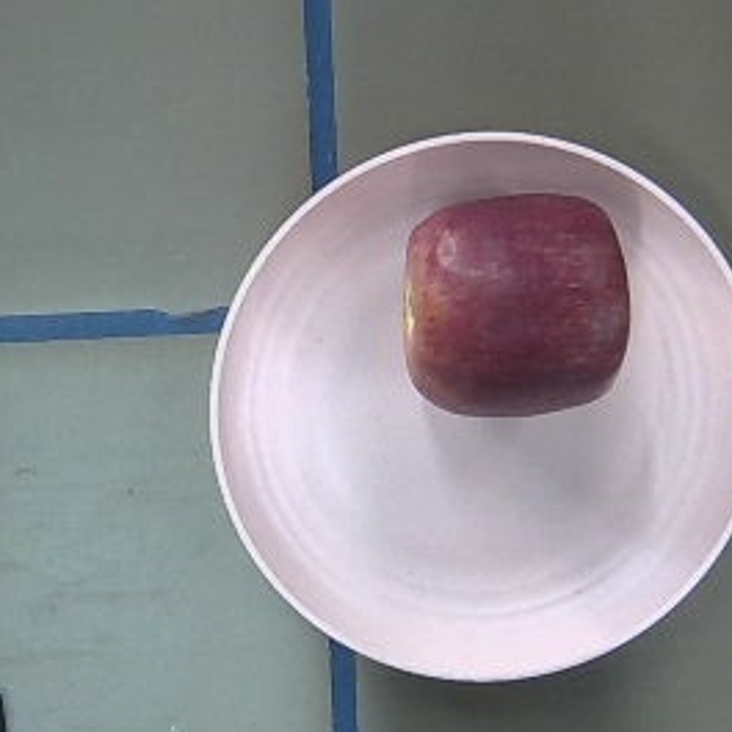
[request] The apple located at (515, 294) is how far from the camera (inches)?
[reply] 15.5 in
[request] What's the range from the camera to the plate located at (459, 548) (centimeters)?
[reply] 48.5 cm
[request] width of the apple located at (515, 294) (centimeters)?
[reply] 6.9 cm
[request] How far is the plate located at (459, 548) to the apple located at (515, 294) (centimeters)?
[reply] 12.6 cm
